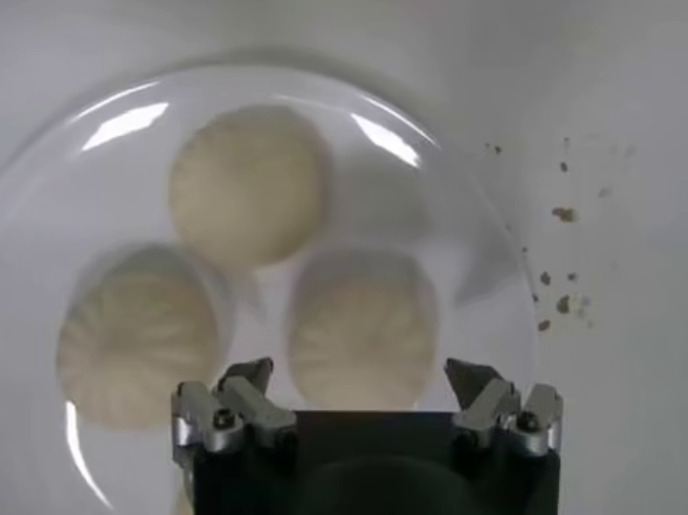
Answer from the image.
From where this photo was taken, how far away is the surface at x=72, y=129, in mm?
I'd say 238 millimeters.
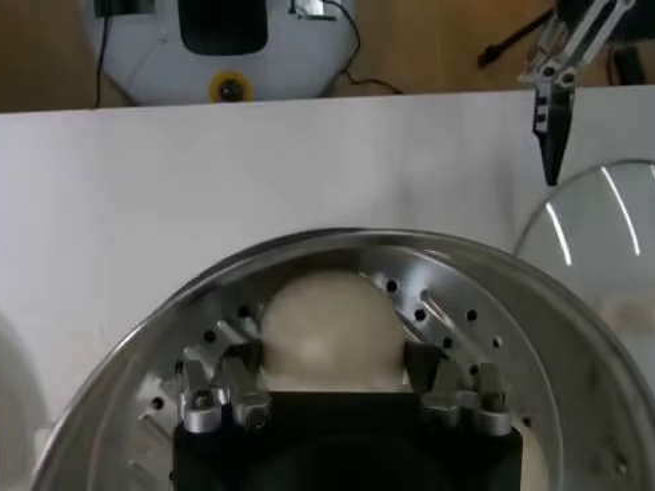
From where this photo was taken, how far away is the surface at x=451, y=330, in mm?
I'd say 270 millimeters.
